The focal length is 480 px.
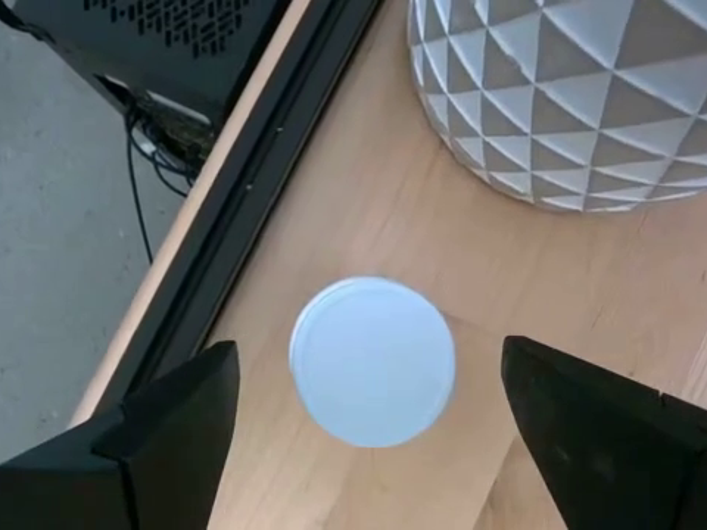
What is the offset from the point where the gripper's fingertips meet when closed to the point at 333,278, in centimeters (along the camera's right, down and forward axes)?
(-1.0, -1.5, 5.9)

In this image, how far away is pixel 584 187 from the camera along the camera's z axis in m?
0.146

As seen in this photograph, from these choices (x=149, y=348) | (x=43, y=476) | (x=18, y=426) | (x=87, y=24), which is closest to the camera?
(x=43, y=476)

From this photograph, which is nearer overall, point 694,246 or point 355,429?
point 355,429

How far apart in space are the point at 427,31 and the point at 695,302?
13.3 centimetres

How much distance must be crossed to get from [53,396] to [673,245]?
109.8 centimetres

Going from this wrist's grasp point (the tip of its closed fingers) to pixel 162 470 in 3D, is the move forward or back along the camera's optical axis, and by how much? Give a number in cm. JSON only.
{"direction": "back", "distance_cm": 4.4}

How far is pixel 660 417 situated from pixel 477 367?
101 mm

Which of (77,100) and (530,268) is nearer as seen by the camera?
(530,268)

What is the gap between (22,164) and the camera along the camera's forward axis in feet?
3.205

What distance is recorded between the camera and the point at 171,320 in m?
0.149

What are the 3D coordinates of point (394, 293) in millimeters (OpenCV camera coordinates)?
(8, 6, 101)

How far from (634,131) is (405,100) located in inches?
3.34

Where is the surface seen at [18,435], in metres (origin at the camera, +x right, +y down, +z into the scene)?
(-0.695, 0.353, 0.933)

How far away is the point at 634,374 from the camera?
172mm

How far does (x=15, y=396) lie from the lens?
0.938 metres

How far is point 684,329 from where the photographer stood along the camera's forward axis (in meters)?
0.174

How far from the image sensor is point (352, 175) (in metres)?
0.173

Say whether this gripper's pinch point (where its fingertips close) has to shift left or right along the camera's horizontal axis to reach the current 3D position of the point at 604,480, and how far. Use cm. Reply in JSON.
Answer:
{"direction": "right", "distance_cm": 3.6}

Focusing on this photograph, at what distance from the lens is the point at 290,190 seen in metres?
0.170

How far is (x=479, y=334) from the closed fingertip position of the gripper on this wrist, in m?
0.073

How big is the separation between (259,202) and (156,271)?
0.042 metres

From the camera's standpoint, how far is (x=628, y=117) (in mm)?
106

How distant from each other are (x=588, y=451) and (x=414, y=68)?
5.18 inches

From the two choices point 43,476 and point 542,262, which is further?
point 542,262

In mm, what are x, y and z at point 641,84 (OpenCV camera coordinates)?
(55, -35, 95)

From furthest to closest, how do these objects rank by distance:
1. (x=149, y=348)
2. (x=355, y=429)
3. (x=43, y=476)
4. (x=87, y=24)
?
1. (x=87, y=24)
2. (x=149, y=348)
3. (x=355, y=429)
4. (x=43, y=476)
